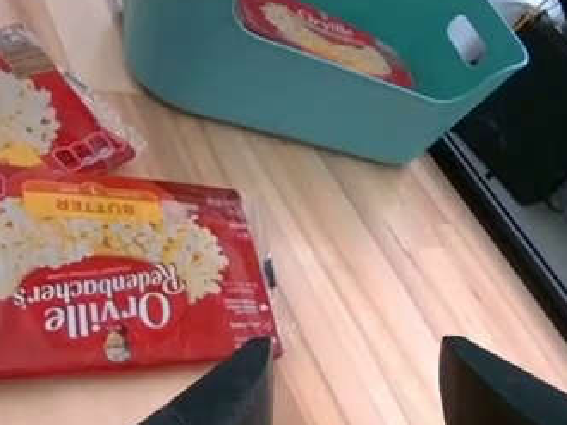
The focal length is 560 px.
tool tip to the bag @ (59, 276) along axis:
0.120 m
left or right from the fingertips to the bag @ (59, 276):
left
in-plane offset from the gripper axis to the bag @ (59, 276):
left by 0.117 m, then down by 0.033 m
